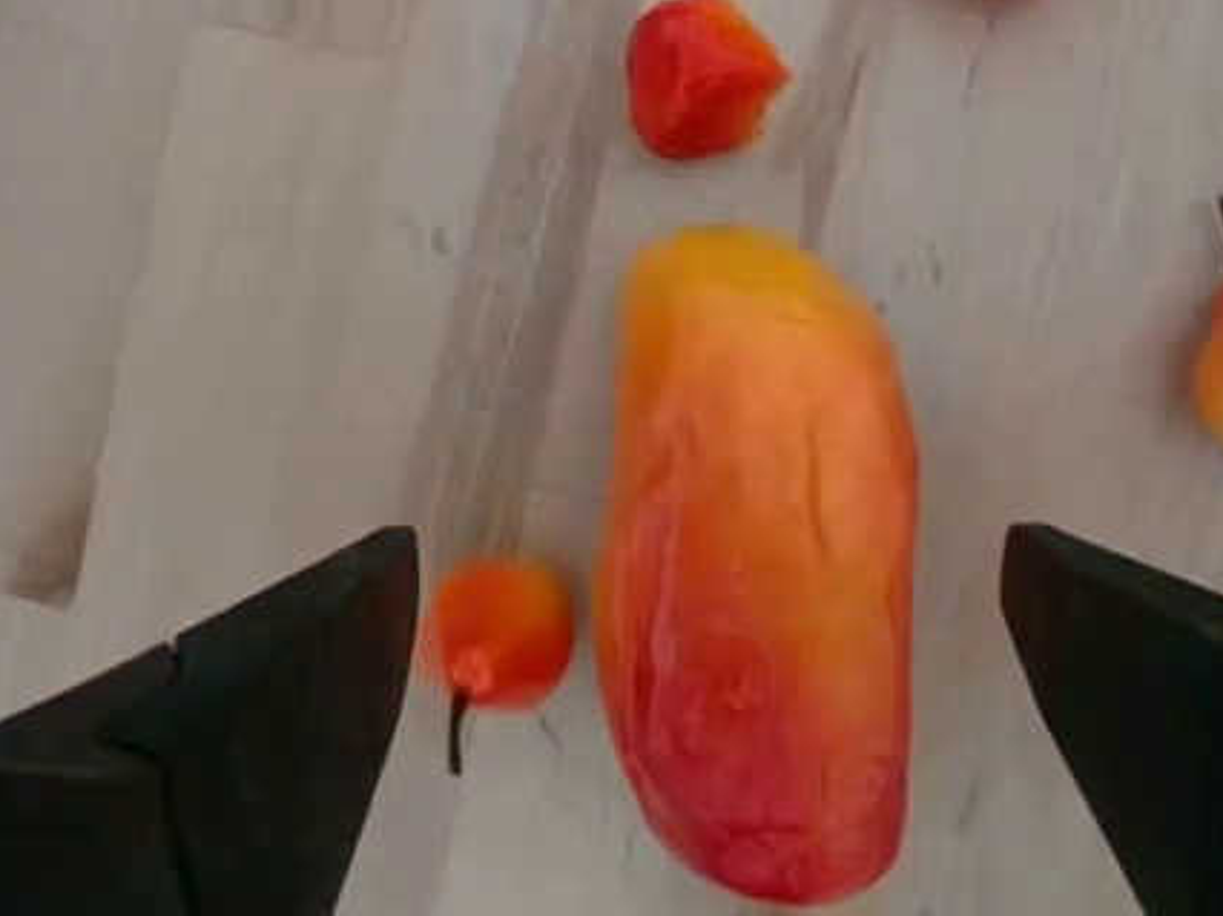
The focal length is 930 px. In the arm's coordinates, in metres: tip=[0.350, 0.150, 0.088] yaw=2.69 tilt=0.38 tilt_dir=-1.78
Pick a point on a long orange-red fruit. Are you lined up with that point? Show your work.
Long orange-red fruit: at (756, 558)
Going straight down, the gripper lands at: (710, 527)
Error right in the picture ≈ 0.007 m
Error up in the picture ≈ -0.005 m
Picture right, in the arm's axes = (cos(yaw), sin(yaw)) = (cos(2.69), sin(2.69)) = (-0.900, 0.436)
Picture up, in the arm's axes = (-sin(yaw), cos(yaw)) = (-0.436, -0.900)
Move = error right × picture right + error up × picture up = 0.007 × (-0.900, 0.436) + (-0.005) × (-0.436, -0.900) = (-0.004, 0.008) m
New position = tip + move = (0.350, 0.150) + (-0.004, 0.008) = (0.346, 0.158) m
Length of the move = √((-0.004)² + 0.008²) = 0.009 m
Lined up (within 0.02 m)? 0.009 < 0.02, so yes
